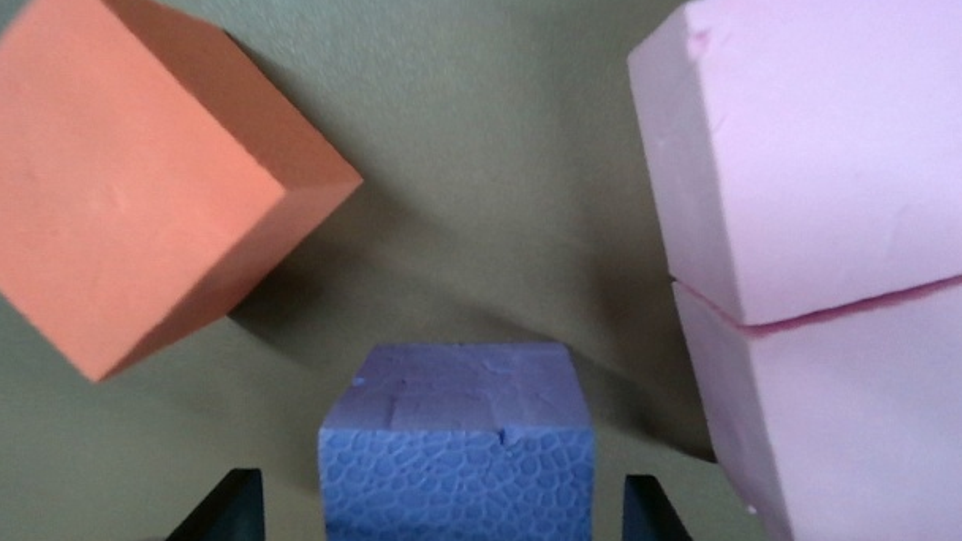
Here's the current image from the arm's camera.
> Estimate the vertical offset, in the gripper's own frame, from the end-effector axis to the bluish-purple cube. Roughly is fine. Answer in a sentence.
Offset is 3 centimeters up.
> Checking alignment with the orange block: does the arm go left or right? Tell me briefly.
Left, I think.
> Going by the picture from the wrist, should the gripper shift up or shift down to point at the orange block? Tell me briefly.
Up in the wrist-cam view.
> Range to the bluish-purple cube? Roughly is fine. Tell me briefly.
13 centimeters from the camera.
